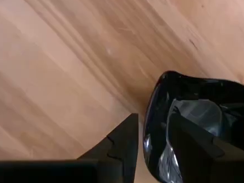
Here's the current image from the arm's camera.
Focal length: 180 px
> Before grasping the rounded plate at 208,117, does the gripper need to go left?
No.
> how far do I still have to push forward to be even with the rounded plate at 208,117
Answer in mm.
The rounded plate at 208,117: 21 mm.
